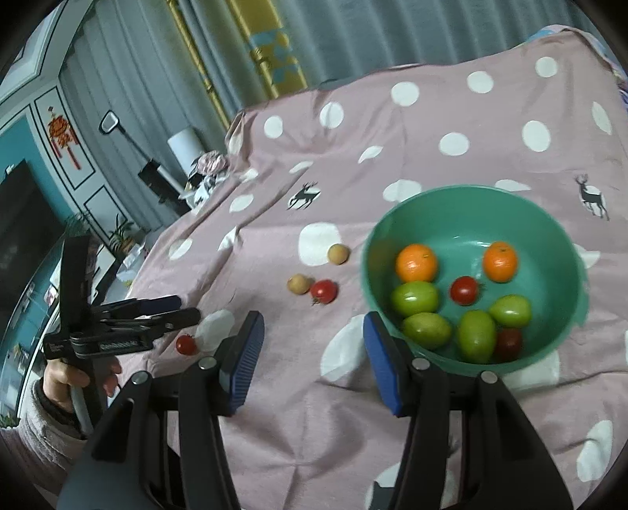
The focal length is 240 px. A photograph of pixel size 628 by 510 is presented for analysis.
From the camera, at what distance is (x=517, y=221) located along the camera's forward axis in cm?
19.1

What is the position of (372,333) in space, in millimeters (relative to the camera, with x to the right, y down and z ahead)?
(25, 34, 102)

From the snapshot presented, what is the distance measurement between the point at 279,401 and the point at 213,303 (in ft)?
0.661

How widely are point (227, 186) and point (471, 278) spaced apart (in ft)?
2.184

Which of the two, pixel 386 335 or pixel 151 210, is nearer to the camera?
pixel 386 335

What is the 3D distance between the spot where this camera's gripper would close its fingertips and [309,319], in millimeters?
145

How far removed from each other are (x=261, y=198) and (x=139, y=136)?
1.533m

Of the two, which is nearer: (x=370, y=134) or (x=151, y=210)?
(x=370, y=134)

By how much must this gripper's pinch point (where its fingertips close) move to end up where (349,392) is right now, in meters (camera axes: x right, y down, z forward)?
(0.023, 0.062, 0.025)

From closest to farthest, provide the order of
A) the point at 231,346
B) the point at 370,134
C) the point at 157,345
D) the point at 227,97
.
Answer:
the point at 231,346, the point at 157,345, the point at 370,134, the point at 227,97

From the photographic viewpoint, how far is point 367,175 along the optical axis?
1.514 ft

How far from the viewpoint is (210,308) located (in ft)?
1.115

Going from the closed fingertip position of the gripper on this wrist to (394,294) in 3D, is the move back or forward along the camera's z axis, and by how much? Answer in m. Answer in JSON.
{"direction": "forward", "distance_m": 0.095}

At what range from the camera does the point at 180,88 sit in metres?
0.957

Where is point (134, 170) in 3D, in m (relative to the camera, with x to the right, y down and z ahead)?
(-1.574, -0.744, 1.560)

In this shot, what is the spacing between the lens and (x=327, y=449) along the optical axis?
0.436 ft

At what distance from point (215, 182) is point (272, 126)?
12.12 inches

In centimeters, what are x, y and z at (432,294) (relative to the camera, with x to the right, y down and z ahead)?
(10.9, 3.6, 20.5)

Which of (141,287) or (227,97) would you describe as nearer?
(141,287)

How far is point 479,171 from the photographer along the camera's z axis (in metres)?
0.349

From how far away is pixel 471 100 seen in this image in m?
0.373

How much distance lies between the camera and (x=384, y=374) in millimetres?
77

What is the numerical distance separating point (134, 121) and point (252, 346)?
1.941m

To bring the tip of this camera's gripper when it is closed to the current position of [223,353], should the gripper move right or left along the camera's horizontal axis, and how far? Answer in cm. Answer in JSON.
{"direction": "left", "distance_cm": 3.7}

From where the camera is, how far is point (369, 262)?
0.683 feet

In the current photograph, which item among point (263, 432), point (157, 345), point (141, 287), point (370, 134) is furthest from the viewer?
point (370, 134)

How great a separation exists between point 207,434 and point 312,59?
1.136 meters
